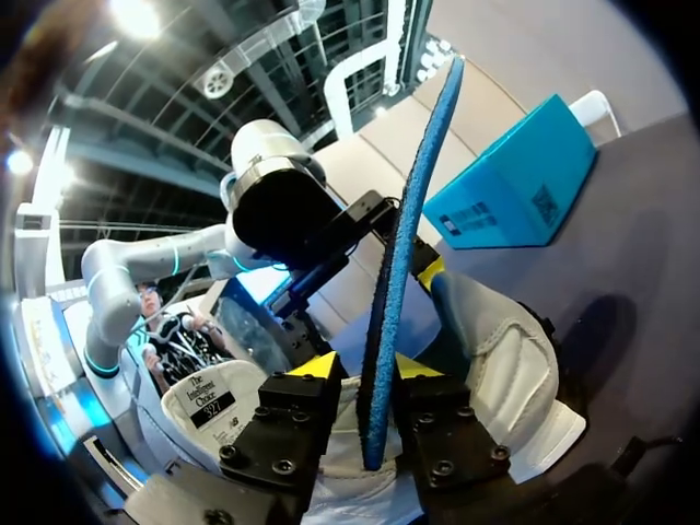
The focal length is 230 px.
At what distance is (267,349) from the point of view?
222.7cm

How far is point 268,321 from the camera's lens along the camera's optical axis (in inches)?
86.07

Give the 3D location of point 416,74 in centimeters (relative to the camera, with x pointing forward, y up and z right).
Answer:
(406.3, 475.9, 123.6)

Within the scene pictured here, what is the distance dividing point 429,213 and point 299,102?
18.276 ft

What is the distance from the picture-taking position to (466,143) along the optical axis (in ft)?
6.663

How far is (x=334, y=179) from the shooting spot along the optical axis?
1.867 m

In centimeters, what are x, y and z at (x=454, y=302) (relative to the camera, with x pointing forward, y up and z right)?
(10.3, -1.6, 4.2)

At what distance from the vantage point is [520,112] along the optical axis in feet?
5.110

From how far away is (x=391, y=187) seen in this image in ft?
6.655

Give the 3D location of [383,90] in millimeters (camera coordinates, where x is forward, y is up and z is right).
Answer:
(4670, 4651, 458)

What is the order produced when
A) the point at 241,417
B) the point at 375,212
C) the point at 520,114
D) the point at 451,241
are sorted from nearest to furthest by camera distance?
the point at 241,417 → the point at 375,212 → the point at 451,241 → the point at 520,114

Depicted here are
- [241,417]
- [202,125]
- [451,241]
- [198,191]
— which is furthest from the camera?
[198,191]

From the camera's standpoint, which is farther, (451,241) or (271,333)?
(271,333)

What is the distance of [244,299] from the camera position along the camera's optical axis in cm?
216.5

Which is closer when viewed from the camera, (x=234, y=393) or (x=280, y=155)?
(x=234, y=393)

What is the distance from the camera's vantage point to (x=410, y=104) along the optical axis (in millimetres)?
2000

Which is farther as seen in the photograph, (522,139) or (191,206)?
(191,206)

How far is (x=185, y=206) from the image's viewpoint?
405.9 centimetres

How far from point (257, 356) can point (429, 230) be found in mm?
2226

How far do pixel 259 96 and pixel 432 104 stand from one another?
3.913m

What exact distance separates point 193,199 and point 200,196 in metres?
0.214

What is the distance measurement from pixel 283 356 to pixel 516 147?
2.499 m

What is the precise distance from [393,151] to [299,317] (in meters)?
2.263
